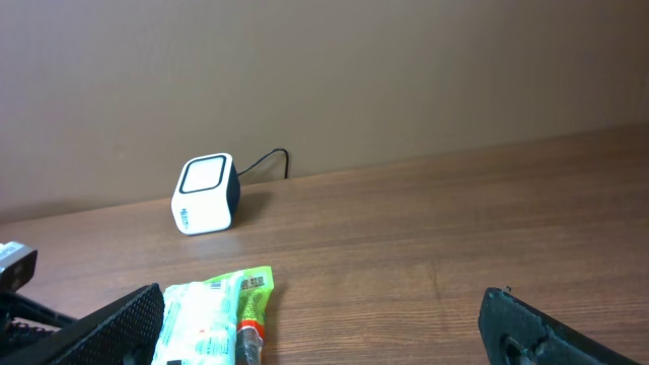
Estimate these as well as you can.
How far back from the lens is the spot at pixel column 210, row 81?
The depth is 57.6 cm.
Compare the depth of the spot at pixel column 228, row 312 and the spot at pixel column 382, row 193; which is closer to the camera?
The spot at pixel column 228, row 312, by the look of it.
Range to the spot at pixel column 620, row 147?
Its depth is about 50.7 cm.
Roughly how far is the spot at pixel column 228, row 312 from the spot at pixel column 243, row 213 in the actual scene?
Around 26.8 cm, point to point.
